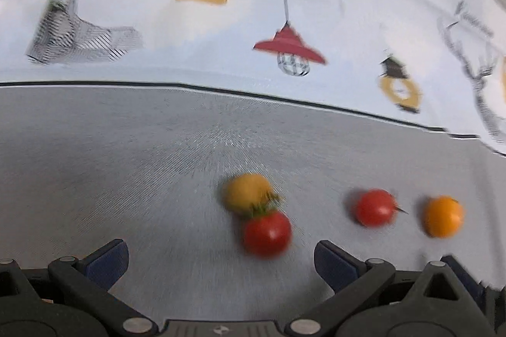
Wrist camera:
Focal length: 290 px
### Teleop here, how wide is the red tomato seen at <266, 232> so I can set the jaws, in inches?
About 1.2 inches

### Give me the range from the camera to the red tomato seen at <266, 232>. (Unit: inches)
About 6.4 inches

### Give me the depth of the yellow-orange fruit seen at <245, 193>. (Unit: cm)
About 17.6 centimetres

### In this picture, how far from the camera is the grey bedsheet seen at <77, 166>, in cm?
About 18.5 centimetres

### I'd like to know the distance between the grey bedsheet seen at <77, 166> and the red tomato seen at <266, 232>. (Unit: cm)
About 13.7 centimetres

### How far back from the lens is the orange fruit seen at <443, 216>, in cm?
About 19.0 centimetres

